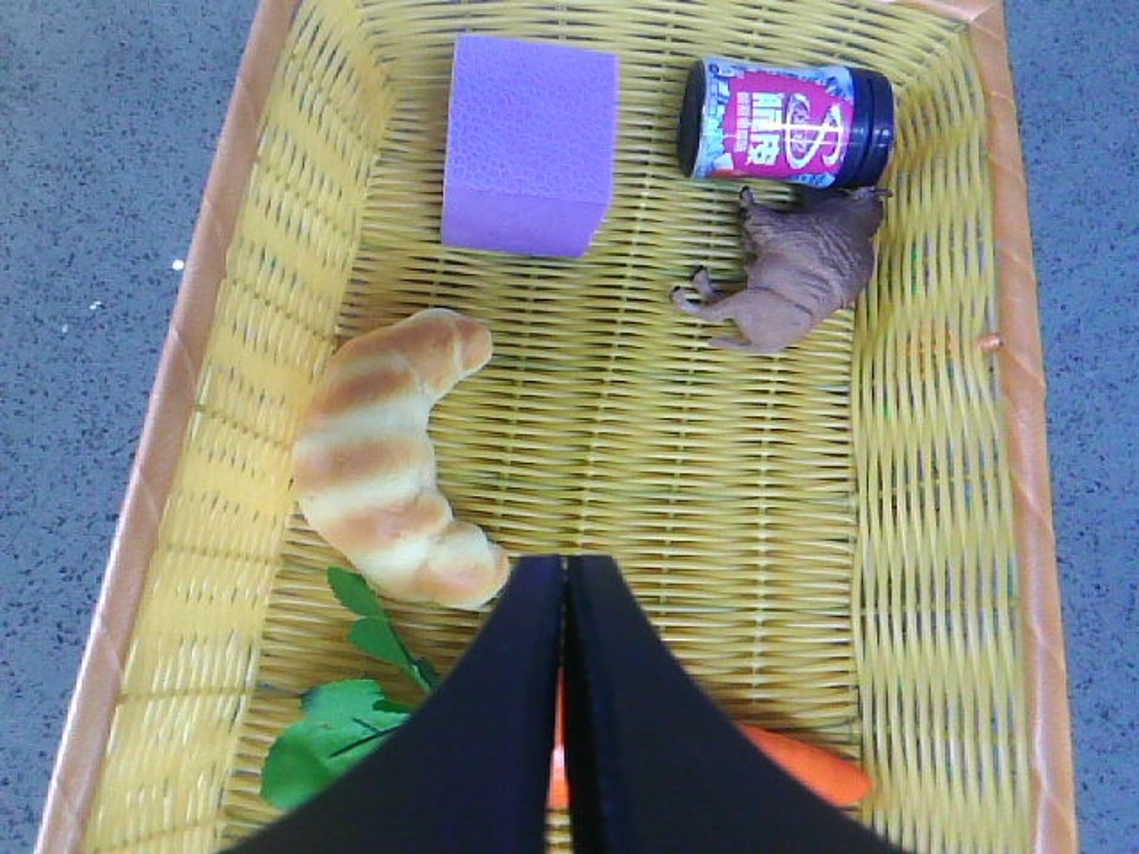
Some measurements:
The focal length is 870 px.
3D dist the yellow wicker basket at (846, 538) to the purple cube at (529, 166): 187 mm
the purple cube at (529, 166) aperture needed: 59 mm
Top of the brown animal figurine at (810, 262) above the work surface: 35 mm
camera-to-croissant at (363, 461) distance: 297 mm
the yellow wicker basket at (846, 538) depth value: 345 mm
